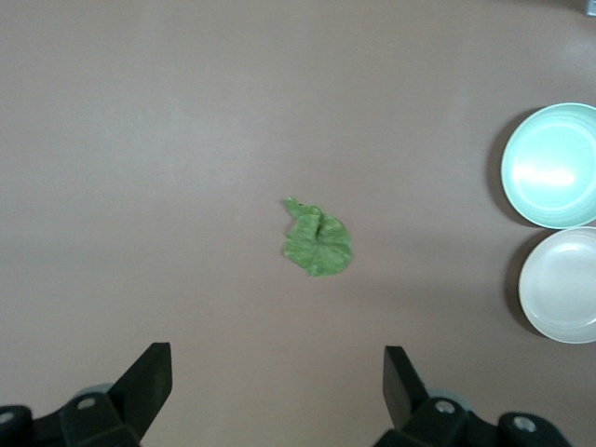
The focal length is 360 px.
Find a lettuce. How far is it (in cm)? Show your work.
Pixel: (318, 240)
Endpoints: (318, 207), (318, 277)
Size in pixels = 277 − 207 = 70 px
True size ≈ 12.0 cm
Distance = focal length × true size / size in pixels = 360 × 12.0 / 70 = 61.7 cm
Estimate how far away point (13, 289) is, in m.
0.633
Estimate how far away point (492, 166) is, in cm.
59.7
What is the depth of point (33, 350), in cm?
64.4
